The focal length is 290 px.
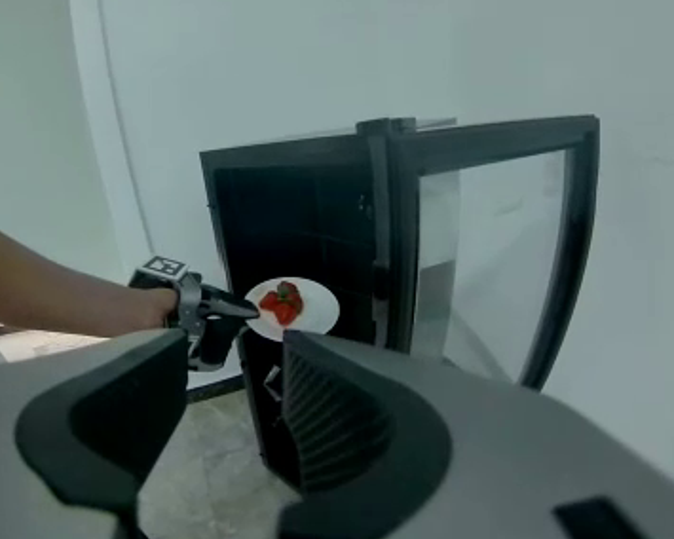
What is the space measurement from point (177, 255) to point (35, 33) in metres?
1.036

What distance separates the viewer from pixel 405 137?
244mm

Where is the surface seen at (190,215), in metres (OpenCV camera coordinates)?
(-0.511, -0.180, 0.913)

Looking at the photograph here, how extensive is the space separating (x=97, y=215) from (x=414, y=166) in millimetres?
1111

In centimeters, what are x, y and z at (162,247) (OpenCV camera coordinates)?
(-62.3, -5.7, 91.2)

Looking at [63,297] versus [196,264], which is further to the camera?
[196,264]

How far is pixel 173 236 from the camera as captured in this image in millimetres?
915

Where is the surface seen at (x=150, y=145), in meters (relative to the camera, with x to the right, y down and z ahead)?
(-0.602, -0.400, 0.746)

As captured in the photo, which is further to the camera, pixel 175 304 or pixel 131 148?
pixel 131 148

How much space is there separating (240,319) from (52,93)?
3.476ft

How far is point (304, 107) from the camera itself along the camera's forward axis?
3.082 feet

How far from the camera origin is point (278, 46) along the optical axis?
800 millimetres

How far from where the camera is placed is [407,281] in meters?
0.302

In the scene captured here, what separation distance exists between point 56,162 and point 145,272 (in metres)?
0.870

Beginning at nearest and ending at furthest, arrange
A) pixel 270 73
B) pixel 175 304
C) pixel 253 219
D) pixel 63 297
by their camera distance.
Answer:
pixel 63 297
pixel 175 304
pixel 253 219
pixel 270 73

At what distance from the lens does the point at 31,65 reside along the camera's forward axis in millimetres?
446

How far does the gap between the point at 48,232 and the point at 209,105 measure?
832 mm

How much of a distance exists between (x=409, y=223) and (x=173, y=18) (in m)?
1.004

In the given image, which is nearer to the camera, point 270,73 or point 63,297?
point 63,297

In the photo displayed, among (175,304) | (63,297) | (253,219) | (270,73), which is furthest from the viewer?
(270,73)

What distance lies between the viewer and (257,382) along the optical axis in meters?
0.763

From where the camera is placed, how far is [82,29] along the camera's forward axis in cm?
45.9

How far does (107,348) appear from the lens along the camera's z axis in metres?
0.077
